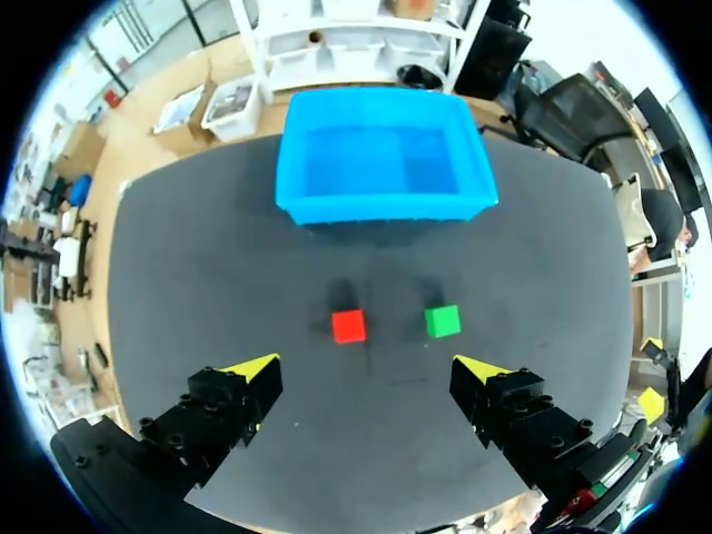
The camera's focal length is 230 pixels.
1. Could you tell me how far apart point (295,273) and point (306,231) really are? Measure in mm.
The distance is about 51 millimeters.
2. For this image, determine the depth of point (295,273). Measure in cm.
About 26.1 centimeters from the camera.
